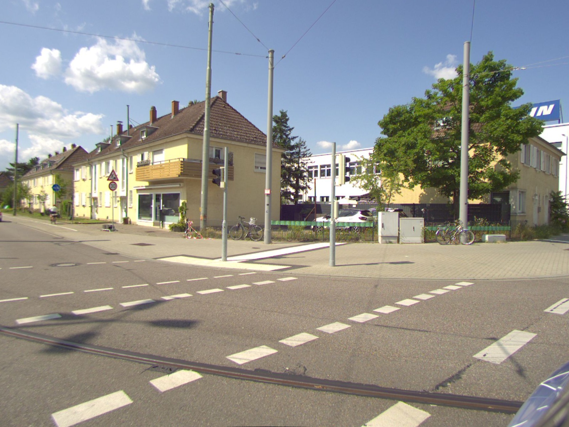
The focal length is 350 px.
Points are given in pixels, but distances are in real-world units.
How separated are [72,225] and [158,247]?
18489mm

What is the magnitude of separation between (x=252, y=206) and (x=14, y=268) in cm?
1917

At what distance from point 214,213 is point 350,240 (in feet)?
38.5

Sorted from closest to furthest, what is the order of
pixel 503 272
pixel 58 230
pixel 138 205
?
pixel 503 272
pixel 58 230
pixel 138 205

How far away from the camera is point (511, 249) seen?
567 inches

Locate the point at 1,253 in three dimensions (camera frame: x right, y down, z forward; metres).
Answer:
(-9.47, 1.30, 11.41)

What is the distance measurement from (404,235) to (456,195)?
5.62 m

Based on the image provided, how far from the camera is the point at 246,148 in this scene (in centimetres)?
2681

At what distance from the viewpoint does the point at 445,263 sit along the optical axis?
35.1 ft

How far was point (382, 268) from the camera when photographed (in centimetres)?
990

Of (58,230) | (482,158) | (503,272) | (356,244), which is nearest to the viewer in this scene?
(503,272)

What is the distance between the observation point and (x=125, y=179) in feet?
101

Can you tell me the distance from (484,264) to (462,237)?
5.91 metres

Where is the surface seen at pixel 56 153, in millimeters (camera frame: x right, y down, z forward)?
(-42474, -10635, 63613)

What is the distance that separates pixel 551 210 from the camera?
27312 millimetres

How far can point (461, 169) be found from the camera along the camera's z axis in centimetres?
1831

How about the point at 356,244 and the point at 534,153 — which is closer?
the point at 356,244

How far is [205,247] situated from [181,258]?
2.54 meters

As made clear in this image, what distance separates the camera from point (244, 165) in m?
26.7

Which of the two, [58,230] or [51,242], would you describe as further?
[58,230]

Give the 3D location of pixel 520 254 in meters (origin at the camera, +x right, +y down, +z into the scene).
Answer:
(8.51, 1.41, 13.19)

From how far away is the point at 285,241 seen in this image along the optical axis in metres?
16.4

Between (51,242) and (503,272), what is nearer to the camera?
(503,272)
